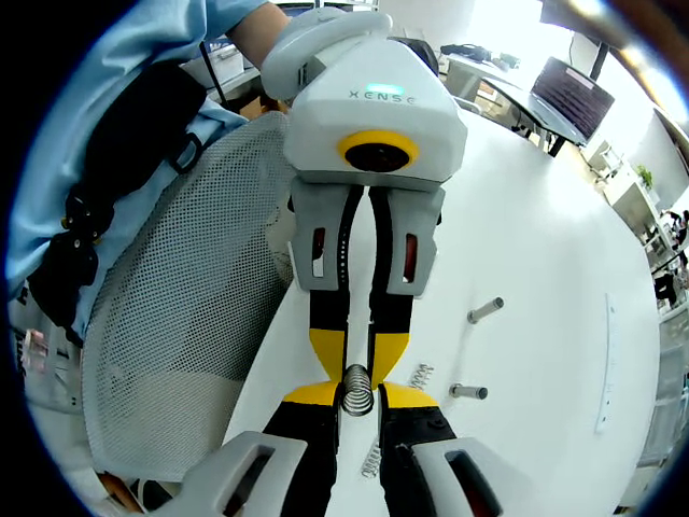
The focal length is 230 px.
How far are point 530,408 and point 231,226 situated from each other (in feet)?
1.416

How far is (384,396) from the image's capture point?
0.095 meters

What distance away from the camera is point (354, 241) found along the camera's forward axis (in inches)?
11.04

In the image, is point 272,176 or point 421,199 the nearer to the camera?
point 421,199

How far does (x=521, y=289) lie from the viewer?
260 millimetres

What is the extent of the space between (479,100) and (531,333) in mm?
3785

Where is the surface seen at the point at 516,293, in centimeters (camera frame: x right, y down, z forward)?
(22.0, 2.6, 25.8)

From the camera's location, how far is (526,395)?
0.200m

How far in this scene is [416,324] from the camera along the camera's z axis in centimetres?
24.0

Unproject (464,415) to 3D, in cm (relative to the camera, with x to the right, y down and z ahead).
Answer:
(12.0, 15.6, 19.7)

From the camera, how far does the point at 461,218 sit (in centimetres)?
30.4

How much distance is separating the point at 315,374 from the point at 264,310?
119 mm

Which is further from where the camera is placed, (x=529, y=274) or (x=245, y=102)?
(x=245, y=102)

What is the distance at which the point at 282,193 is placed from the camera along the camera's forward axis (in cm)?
26.7

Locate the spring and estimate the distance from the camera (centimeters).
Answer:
(357, 391), 10.0 centimeters

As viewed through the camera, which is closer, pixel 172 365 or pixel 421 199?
pixel 421 199

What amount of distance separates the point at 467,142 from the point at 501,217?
214 mm

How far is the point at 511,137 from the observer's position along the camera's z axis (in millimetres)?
447
